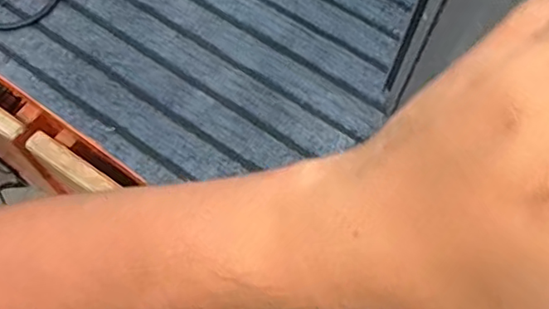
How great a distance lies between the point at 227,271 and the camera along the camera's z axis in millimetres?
213

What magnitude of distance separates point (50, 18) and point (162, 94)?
0.137 meters

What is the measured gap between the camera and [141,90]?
489mm

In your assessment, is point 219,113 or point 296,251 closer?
point 296,251

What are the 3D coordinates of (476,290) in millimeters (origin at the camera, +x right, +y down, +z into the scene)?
(55, 36, 164)

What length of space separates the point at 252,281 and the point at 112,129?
30.5cm

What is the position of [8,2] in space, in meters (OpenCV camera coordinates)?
(-0.251, -0.144, 0.522)

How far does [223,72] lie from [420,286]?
1.156ft

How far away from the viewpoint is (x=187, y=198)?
0.791 ft

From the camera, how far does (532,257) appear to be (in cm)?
15.0

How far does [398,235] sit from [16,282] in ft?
0.597

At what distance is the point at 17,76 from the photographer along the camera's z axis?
489mm

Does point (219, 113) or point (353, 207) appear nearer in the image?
point (353, 207)

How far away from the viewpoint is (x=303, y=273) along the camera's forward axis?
0.648ft

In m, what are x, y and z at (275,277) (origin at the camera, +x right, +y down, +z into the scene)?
(0.000, 0.041, 0.203)

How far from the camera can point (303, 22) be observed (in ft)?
1.713

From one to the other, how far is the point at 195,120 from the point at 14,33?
187 millimetres

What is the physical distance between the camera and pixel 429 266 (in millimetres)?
170

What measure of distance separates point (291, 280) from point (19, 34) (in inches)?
16.29

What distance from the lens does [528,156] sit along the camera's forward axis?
144 millimetres
